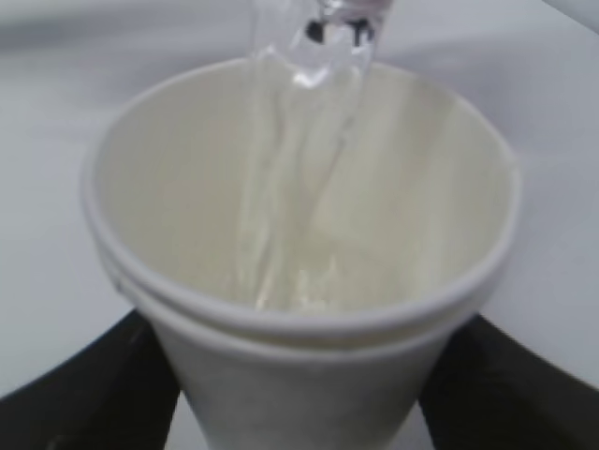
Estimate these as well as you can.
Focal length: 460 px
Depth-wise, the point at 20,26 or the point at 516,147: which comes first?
the point at 516,147

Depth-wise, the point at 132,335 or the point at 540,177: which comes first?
the point at 132,335

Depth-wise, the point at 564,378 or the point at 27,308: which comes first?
the point at 564,378

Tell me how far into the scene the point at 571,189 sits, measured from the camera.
approximately 25.2 centimetres

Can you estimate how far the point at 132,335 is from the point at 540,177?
approximately 24.2 centimetres

